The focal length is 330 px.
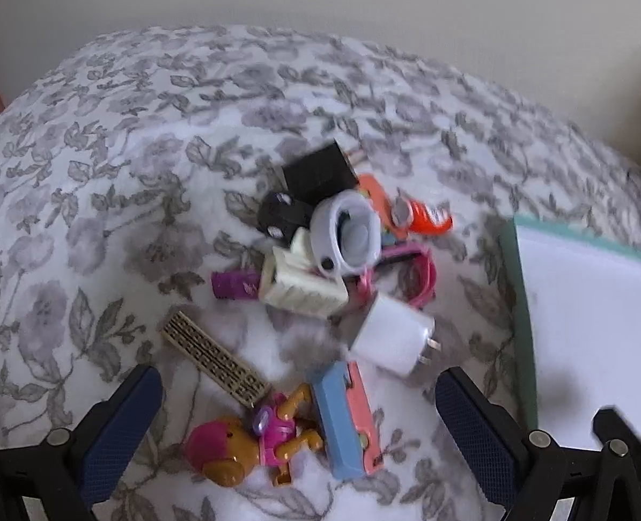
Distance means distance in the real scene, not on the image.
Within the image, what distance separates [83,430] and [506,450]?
109 mm

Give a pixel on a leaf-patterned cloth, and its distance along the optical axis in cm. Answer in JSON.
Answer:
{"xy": [76, 193], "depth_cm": 26.5}

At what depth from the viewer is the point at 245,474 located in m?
0.146

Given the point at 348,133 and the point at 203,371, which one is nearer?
the point at 203,371

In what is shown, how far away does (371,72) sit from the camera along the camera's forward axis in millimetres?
412

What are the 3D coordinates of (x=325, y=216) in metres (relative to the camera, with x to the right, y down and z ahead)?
(0.003, -0.027, 0.204)

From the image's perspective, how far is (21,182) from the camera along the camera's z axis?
27.3 centimetres

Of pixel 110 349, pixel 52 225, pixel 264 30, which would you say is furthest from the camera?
pixel 264 30

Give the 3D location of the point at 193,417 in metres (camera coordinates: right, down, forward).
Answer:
(-0.080, 0.101, 0.182)

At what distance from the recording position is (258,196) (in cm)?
27.7

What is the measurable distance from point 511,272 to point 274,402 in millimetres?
211

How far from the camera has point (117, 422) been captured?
69mm

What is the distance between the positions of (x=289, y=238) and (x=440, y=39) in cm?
46.6

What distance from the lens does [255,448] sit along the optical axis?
0.157 m

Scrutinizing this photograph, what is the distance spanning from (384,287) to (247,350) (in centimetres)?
10.9

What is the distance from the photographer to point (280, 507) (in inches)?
6.21

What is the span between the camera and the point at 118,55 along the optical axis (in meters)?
0.441

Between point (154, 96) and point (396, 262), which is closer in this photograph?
point (396, 262)
